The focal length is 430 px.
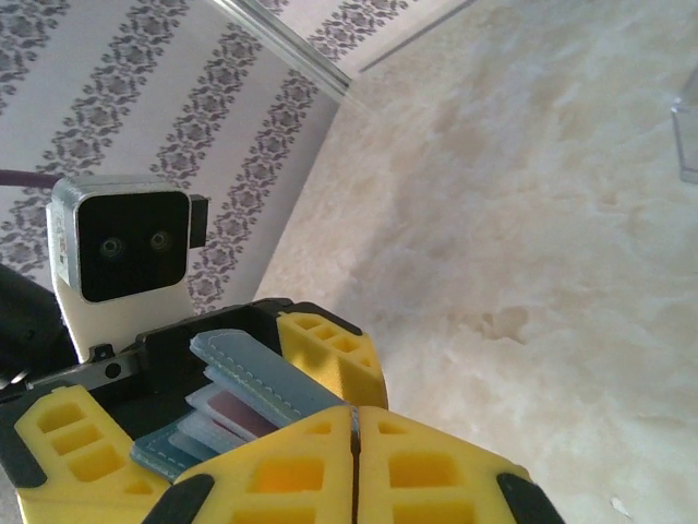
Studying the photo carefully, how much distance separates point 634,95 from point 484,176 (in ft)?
0.42

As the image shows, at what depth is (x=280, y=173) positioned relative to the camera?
831 mm

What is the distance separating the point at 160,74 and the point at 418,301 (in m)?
0.61

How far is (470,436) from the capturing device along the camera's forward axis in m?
0.29

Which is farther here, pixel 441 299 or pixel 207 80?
pixel 207 80

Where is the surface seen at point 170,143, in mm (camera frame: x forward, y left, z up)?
(727, 304, 210)

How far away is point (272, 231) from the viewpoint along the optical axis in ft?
2.69

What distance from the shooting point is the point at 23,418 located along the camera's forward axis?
0.390ft

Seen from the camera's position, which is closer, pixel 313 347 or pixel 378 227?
pixel 313 347

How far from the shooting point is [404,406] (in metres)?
0.36

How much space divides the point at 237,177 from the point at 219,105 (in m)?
0.13

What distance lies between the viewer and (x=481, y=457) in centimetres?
6.8

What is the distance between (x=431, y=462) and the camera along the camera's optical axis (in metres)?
0.07

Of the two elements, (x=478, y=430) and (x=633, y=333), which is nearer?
(x=633, y=333)

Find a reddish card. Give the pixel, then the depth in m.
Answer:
[235,409], 0.116 m

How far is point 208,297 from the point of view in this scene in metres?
0.76

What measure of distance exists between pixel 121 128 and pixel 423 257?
55.7 cm

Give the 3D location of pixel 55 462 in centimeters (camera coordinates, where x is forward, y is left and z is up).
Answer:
(10.7, 7.4, -4.9)
